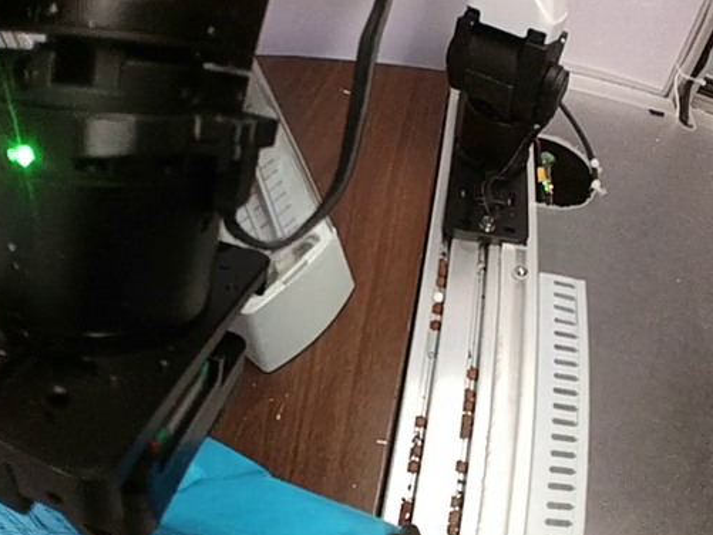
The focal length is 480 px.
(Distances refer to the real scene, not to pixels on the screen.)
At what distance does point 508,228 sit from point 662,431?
196mm

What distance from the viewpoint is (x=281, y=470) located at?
277 millimetres

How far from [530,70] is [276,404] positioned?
0.28m

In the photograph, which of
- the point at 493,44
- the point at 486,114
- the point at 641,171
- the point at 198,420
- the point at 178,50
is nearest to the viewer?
the point at 178,50

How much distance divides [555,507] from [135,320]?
0.28 metres

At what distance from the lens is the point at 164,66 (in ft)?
0.22

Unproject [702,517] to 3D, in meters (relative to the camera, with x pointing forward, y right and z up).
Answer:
(0.235, 0.235, -0.168)

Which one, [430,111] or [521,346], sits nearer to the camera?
[521,346]

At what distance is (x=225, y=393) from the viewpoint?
0.12 meters

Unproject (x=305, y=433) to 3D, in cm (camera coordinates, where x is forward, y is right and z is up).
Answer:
(29.1, -3.3, -10.5)

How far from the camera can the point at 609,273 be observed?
0.35 m

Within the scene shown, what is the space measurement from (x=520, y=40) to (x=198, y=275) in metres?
0.27

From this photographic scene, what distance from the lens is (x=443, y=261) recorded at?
0.37 metres

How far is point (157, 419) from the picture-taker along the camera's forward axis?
0.07 metres

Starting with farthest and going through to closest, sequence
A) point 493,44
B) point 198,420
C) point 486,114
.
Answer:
point 486,114 → point 493,44 → point 198,420

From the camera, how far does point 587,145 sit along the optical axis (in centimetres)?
42.8

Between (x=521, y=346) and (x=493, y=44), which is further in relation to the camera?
(x=521, y=346)

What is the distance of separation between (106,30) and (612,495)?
0.33 meters

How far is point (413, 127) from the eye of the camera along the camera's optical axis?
1.495ft

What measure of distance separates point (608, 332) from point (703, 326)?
0.316 feet

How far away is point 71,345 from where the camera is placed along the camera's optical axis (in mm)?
76

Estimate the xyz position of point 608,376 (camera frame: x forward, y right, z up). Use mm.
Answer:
(301, 178, -76)

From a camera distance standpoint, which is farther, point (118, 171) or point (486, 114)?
point (486, 114)
